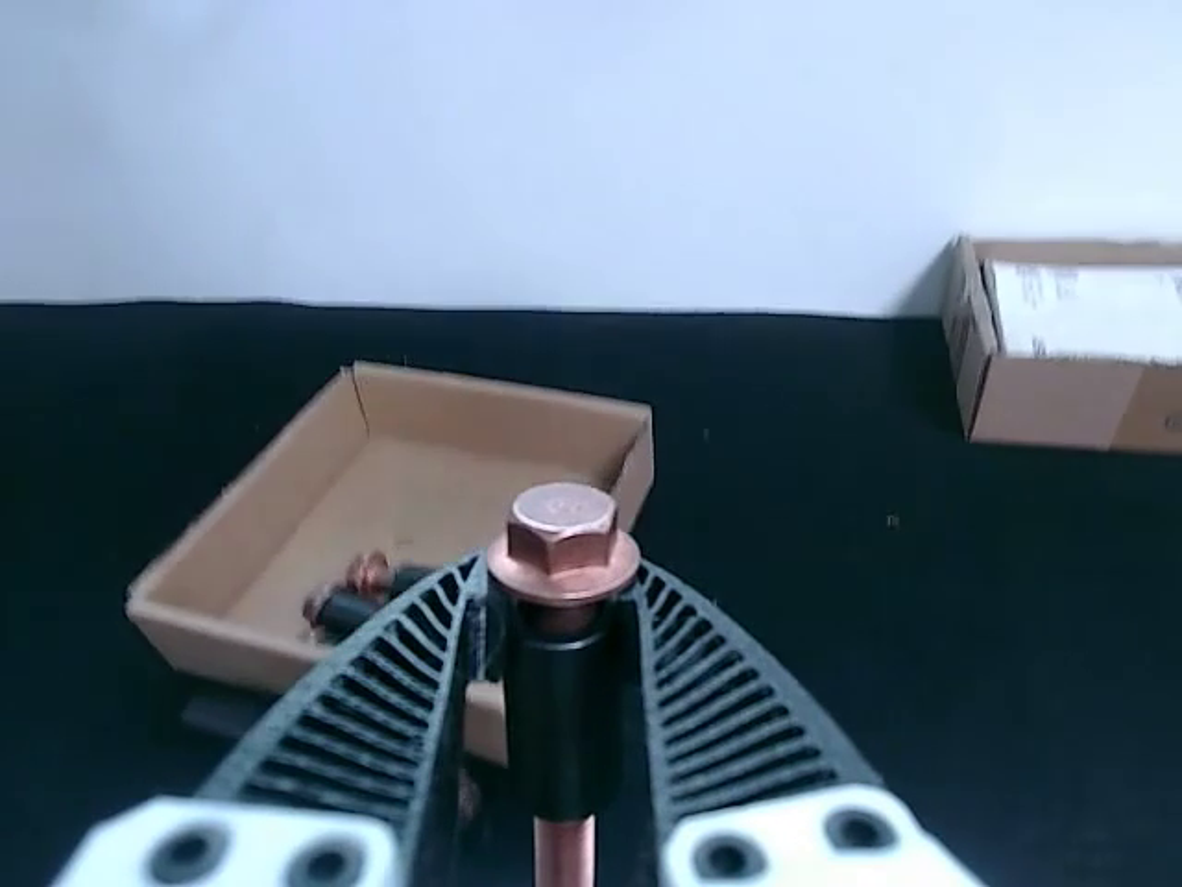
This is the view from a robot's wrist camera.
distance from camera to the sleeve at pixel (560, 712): 125 mm.
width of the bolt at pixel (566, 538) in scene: 16 mm.
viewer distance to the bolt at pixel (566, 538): 119 mm.
